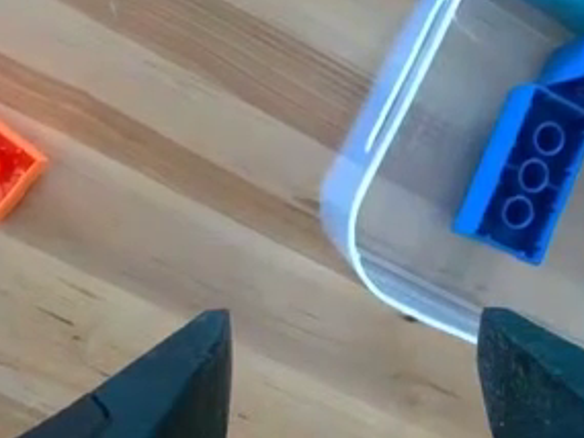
* **the surface at [267, 3] depth estimate:** 26.5 cm
* **camera depth of the surface at [50, 60]:** 25.2 cm
* **the surface at [179, 86] distance to camera:** 26.1 cm
* **the surface at [232, 281] z distance from camera:** 27.0 cm
* **camera-to-surface at [380, 348] distance:** 28.3 cm
* **d(the surface at [232, 281], the surface at [179, 86]):** 8.0 cm
